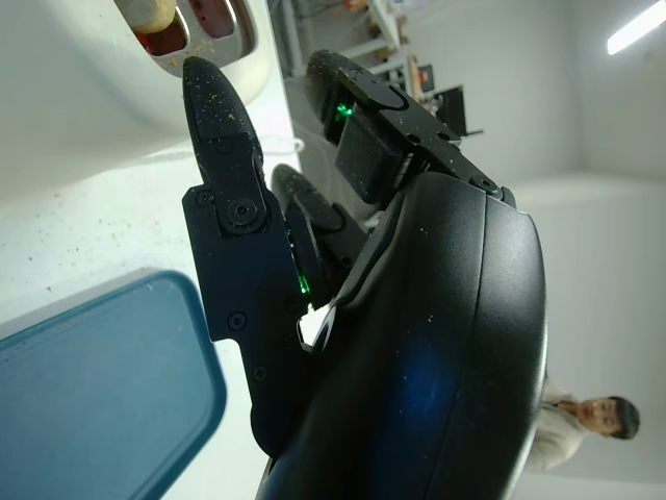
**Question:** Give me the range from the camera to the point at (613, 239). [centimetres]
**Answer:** 250.7 centimetres.

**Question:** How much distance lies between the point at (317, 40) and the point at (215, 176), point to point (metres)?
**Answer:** 2.618 metres or so.

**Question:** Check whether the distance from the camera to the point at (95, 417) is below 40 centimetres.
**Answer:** yep

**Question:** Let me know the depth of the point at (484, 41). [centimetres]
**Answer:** It's about 298.7 centimetres away.

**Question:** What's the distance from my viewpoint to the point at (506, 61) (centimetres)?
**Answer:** Roughly 301.3 centimetres from the viewpoint.

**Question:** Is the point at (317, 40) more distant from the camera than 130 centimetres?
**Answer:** yep

